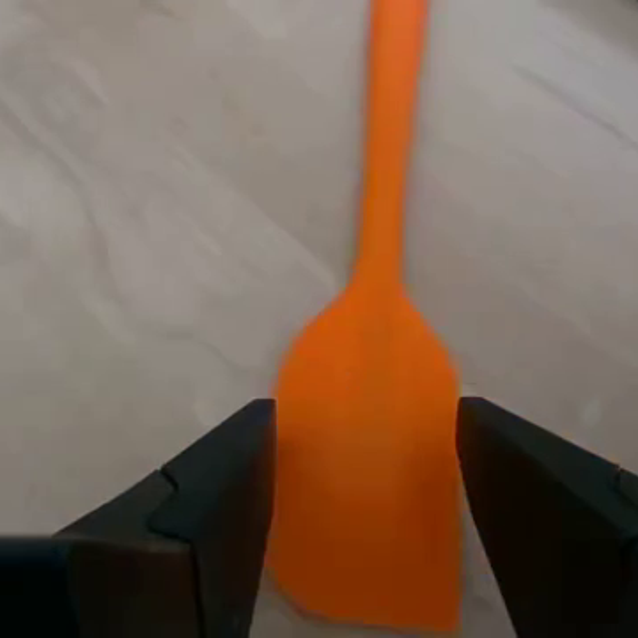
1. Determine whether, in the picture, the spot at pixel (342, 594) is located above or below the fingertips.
Below.
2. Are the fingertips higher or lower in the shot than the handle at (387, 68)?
Lower.
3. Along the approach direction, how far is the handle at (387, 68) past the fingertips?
8.5 centimetres.
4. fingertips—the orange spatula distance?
2.2 centimetres.
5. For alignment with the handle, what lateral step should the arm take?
Right: 1.2 centimetres.
